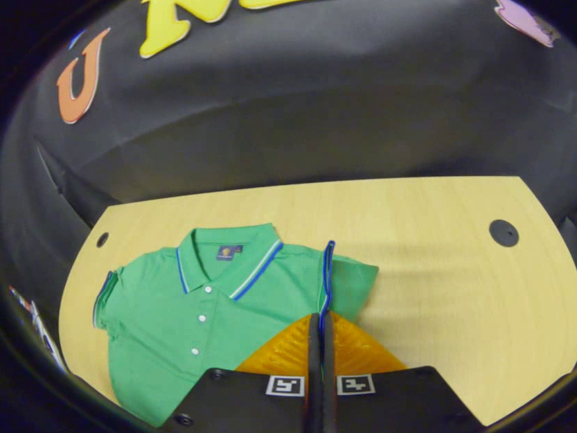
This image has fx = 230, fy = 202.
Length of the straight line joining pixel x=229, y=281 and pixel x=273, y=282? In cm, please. 6.0 centimetres.
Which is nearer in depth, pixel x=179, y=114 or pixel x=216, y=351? Pixel x=216, y=351.
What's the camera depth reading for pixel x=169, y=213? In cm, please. 43.5 centimetres.
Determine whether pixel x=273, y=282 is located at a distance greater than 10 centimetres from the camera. Yes.
